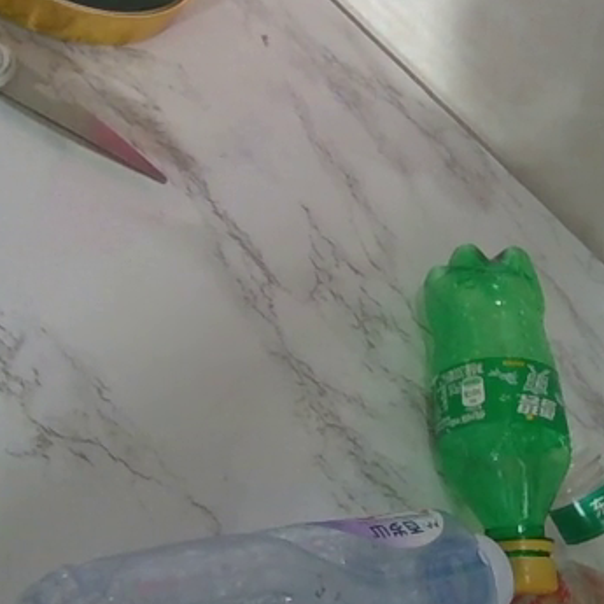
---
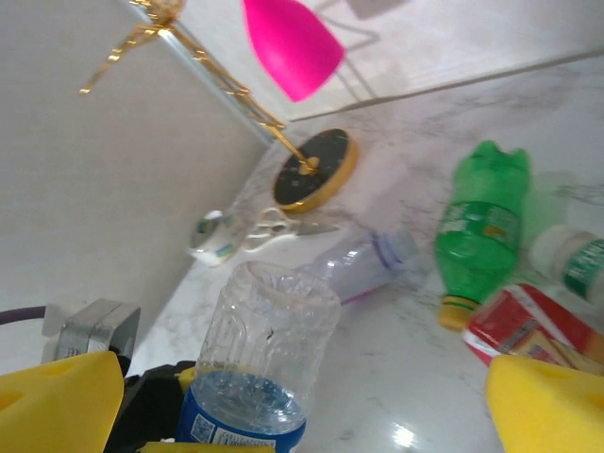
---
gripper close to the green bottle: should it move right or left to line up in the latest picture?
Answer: right
